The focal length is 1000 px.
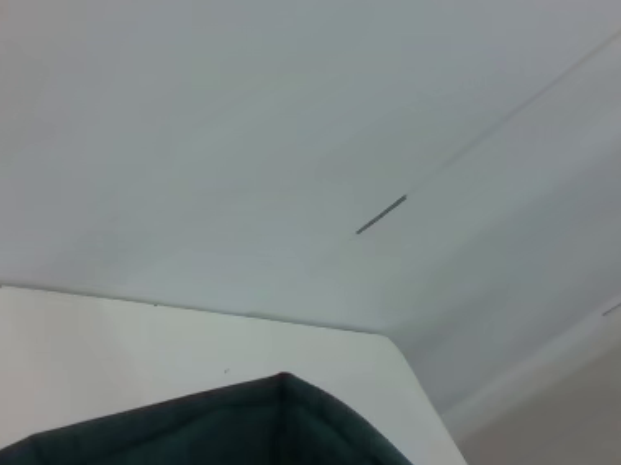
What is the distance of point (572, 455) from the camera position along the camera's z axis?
55.53 inches

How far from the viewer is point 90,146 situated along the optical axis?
1.427 ft

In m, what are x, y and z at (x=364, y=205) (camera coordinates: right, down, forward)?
(0.034, -0.017, 0.626)

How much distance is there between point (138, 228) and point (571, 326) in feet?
2.609

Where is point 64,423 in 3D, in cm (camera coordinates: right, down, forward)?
(-12.1, 9.4, 48.9)

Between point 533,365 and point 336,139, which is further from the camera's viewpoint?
point 533,365

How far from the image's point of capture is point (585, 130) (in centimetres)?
68.1

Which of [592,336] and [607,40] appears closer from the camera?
[607,40]

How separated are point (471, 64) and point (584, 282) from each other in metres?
0.582

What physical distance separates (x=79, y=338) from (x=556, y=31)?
0.303 metres

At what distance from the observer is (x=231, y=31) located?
0.409 metres

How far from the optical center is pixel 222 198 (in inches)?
21.00

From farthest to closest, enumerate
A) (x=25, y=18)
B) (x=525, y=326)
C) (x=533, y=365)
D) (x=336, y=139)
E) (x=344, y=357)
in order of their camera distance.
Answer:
(x=533, y=365)
(x=525, y=326)
(x=344, y=357)
(x=336, y=139)
(x=25, y=18)

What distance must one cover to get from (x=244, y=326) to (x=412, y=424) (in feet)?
0.725

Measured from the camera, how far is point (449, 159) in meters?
0.621

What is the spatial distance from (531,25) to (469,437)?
3.414 feet

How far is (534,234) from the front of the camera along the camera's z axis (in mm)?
835

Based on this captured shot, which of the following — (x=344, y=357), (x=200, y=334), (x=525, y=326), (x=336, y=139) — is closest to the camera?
(x=336, y=139)

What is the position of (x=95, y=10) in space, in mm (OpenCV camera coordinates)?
(-77, -80, 362)

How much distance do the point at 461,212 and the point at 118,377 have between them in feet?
0.935

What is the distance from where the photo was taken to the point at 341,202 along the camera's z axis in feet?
1.989

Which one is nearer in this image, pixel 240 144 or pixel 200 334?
pixel 240 144

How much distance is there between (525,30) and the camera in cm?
52.1
